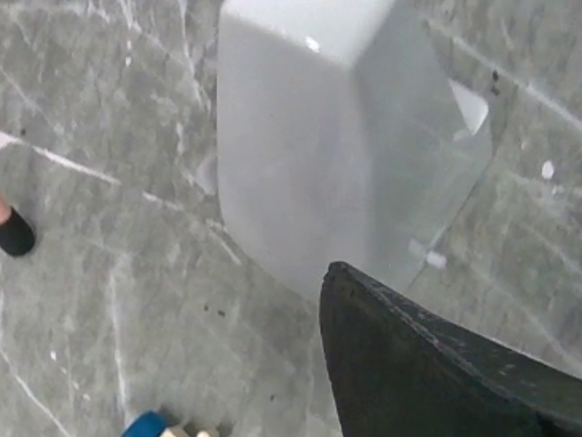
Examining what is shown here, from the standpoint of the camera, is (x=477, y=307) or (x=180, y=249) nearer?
(x=477, y=307)

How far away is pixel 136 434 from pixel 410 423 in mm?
243

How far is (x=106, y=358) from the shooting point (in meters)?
0.35

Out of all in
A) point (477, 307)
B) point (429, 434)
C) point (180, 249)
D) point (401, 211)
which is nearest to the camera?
point (429, 434)

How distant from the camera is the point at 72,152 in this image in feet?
1.26

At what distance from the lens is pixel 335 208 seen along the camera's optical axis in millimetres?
230

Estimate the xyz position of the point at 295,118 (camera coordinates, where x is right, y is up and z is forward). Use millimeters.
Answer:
(1, 28, 196)

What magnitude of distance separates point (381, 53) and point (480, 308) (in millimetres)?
195

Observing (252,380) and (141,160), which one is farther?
(141,160)

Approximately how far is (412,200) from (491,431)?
175 millimetres

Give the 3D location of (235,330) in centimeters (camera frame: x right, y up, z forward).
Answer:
(-2.9, -5.6, 35.0)

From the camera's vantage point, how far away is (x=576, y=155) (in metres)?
0.35

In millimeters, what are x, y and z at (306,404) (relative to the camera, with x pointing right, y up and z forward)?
(6, -88, 339)

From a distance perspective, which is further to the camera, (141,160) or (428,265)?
(141,160)

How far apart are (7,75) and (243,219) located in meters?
0.21

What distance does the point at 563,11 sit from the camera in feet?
1.20

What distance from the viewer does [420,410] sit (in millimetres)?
102

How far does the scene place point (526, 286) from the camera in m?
0.34

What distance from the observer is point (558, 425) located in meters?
0.07

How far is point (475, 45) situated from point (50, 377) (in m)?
0.28

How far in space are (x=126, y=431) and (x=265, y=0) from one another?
22.8 cm

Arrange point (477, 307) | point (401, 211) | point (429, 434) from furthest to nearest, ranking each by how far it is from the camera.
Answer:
point (477, 307)
point (401, 211)
point (429, 434)

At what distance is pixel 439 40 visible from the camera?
370 millimetres
